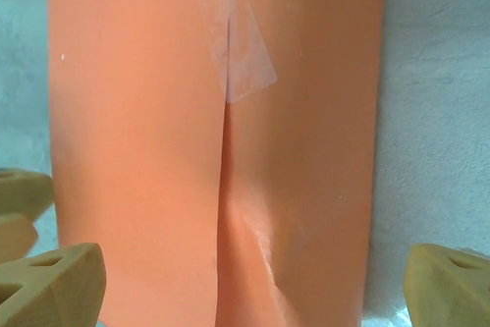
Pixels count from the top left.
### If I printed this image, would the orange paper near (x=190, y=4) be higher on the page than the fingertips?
Yes.

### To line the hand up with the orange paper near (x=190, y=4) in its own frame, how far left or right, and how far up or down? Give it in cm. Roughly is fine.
Go 2 centimetres left and 5 centimetres up.

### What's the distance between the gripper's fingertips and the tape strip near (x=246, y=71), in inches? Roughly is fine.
It measures 2 inches.

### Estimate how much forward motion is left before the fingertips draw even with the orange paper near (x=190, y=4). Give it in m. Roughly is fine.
Approx. 0.05 metres.

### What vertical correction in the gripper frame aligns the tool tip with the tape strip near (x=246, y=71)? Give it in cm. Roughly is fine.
Move the gripper 4 centimetres up.

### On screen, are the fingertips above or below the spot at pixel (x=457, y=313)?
In the picture, the fingertips are above the spot at pixel (x=457, y=313).

